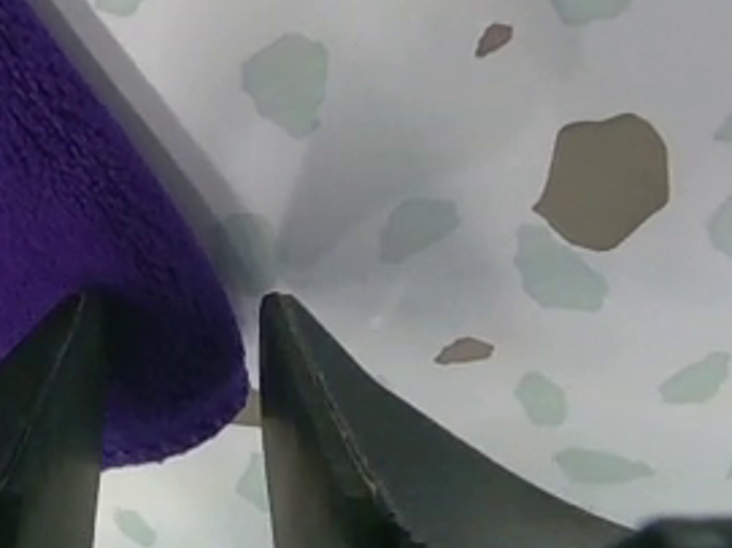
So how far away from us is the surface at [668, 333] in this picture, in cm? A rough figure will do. roughly 16 cm
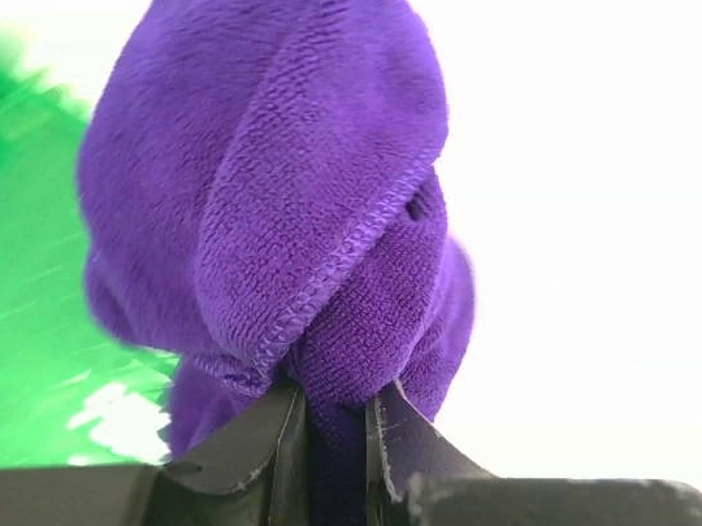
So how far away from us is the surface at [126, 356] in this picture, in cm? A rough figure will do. roughly 33 cm
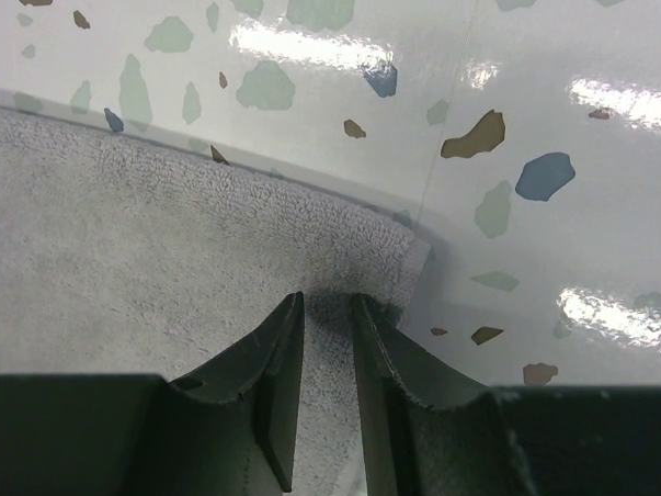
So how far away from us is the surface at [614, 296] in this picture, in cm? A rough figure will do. roughly 12 cm
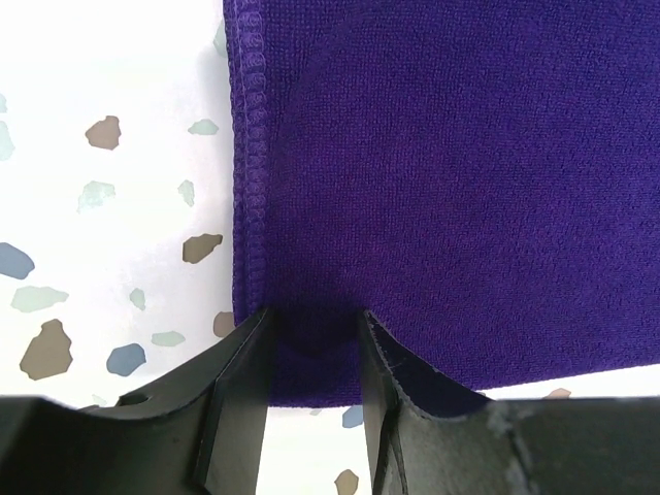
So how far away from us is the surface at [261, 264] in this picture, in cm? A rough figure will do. roughly 14 cm
